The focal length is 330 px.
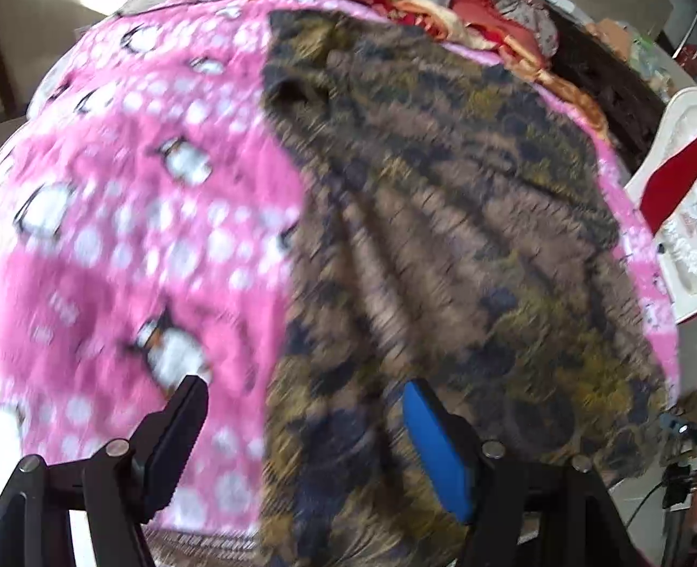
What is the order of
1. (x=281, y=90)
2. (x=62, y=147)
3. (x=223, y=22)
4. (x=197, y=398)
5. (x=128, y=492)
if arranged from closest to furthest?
(x=128, y=492)
(x=197, y=398)
(x=62, y=147)
(x=281, y=90)
(x=223, y=22)

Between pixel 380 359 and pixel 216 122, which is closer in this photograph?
pixel 380 359

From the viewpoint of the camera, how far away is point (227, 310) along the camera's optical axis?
0.168 m

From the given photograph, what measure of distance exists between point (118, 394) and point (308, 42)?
332 millimetres

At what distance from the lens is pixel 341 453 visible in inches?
5.65

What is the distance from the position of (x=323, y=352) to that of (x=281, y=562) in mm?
108

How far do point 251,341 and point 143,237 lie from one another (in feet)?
0.295

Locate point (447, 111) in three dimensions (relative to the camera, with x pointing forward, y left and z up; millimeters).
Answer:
(295, -106, 174)

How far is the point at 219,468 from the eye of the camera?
0.424 feet

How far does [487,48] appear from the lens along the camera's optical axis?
1.494 feet

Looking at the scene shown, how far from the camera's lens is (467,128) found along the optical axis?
0.293 metres

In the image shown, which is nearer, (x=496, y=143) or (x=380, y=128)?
(x=380, y=128)

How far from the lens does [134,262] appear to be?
0.515 feet

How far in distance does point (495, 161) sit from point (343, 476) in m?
0.295

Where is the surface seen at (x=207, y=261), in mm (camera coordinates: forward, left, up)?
(177, 80, 13)

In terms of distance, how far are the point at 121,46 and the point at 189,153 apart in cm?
24.0

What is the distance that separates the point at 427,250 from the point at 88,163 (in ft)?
0.791

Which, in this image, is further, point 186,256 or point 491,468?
point 186,256

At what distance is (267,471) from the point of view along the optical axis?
131mm

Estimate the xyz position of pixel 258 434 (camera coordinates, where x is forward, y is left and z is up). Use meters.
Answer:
(0.144, 0.042, -0.074)

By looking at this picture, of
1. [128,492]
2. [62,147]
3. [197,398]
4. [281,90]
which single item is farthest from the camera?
[281,90]

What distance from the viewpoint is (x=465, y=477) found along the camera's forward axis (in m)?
0.067

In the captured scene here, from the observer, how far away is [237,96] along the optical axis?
0.241m
